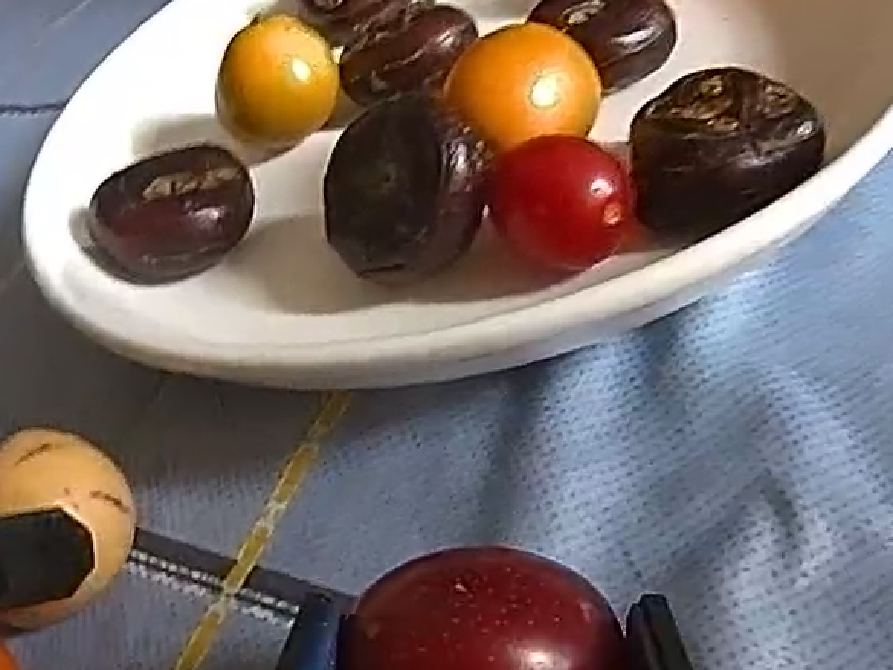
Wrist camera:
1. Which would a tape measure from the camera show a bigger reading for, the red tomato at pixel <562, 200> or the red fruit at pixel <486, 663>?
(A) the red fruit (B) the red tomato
(B) the red tomato
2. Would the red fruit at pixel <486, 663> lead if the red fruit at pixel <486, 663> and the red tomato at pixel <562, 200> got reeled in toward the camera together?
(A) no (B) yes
(B) yes
